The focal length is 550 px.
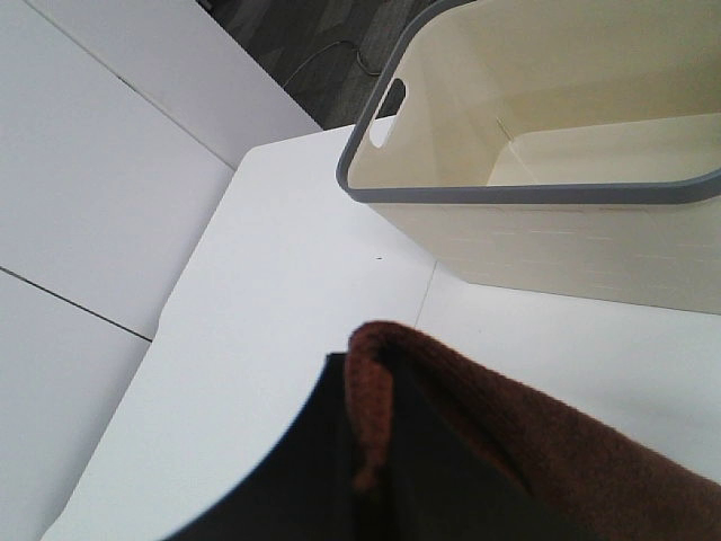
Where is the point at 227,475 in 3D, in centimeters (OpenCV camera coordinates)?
(-17.3, 30.2, 73.9)

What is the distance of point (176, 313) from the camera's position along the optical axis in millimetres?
1052

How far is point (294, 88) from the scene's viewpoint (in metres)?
3.07

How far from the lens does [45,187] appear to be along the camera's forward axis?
0.96m

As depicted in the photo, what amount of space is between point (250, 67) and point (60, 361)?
2.670 ft

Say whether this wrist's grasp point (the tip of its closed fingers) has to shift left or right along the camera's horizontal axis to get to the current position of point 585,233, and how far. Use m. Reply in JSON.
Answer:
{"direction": "right", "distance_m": 0.170}

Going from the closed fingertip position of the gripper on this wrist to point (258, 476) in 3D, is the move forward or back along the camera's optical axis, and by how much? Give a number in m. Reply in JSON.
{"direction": "back", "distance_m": 0.047}

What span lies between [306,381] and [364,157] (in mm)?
326

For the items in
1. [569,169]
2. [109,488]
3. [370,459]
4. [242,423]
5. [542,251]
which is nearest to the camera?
[370,459]

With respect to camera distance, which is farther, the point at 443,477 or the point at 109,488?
the point at 109,488

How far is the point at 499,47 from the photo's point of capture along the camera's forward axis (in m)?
0.61

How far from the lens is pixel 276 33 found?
365.3cm

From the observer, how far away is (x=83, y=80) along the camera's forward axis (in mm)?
1013

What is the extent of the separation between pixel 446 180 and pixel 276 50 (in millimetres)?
3140

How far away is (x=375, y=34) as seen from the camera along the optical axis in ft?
9.20

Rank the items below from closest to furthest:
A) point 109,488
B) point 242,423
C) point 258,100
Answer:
1. point 242,423
2. point 109,488
3. point 258,100

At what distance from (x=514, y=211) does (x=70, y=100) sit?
880mm

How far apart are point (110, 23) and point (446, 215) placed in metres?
0.89

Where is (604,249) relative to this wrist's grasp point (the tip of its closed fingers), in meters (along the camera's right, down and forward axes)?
(0.190, -0.029, 0.311)

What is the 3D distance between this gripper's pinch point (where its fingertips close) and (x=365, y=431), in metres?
0.03

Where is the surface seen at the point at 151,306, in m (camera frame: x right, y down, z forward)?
(-0.409, 0.118, 1.104)

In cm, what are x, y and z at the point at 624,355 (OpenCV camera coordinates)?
(23.8, 9.8, 50.1)

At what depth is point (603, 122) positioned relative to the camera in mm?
641

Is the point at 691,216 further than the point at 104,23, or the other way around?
the point at 104,23

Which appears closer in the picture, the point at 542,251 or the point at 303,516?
the point at 303,516

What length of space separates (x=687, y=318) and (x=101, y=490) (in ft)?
2.87

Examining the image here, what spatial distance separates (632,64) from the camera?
0.56m
